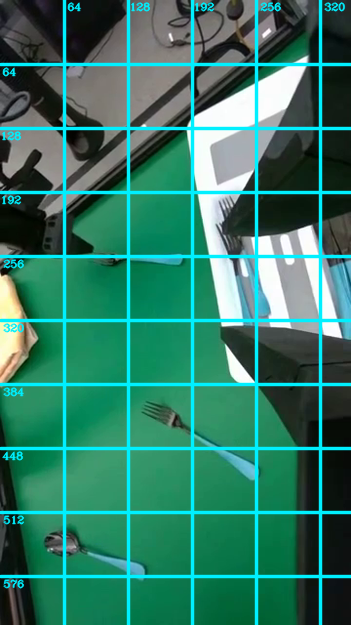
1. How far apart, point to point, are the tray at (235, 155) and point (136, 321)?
292mm
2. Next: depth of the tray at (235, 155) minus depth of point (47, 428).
-76mm
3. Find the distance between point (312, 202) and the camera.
79mm
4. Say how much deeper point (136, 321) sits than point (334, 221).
113mm
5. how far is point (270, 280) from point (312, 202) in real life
343mm
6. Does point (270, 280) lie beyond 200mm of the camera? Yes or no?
yes
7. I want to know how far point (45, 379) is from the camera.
564mm
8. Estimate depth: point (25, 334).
583mm
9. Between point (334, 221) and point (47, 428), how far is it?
545mm
